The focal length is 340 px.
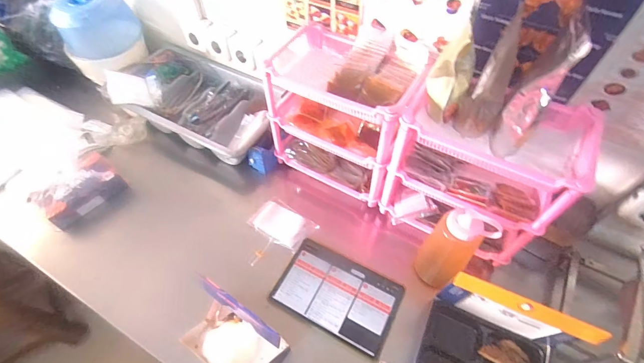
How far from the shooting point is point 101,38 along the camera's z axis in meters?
0.934

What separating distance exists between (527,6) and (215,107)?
76.5 cm

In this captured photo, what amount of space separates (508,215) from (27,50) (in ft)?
4.622

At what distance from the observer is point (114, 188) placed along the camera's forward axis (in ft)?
2.842

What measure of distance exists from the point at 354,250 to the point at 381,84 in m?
0.531

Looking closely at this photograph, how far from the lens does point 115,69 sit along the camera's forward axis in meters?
1.012

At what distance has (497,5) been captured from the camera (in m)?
0.542

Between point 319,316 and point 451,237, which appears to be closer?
point 451,237

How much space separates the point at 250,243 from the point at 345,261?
0.231 m

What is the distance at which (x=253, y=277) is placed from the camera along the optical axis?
2.468ft

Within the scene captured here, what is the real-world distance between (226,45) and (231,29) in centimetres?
4.3

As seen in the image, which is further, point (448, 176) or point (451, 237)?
point (448, 176)

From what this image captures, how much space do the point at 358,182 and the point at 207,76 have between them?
581 millimetres

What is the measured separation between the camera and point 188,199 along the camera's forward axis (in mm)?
884

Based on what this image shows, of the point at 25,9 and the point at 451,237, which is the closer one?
the point at 451,237

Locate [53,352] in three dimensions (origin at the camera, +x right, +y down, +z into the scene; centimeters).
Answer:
(-106.2, 67.6, 132.9)

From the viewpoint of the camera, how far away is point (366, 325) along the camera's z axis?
692 mm

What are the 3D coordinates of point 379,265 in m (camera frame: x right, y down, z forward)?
(0.165, 0.241, 0.969)

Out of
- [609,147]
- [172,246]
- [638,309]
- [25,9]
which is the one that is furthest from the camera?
[25,9]

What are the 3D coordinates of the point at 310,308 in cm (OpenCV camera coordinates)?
(-2.4, 26.6, 70.5)

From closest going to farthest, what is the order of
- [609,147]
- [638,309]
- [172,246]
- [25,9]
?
[638,309]
[609,147]
[172,246]
[25,9]

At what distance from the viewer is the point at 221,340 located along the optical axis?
65.9 cm

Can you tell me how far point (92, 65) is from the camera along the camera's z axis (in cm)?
99.4
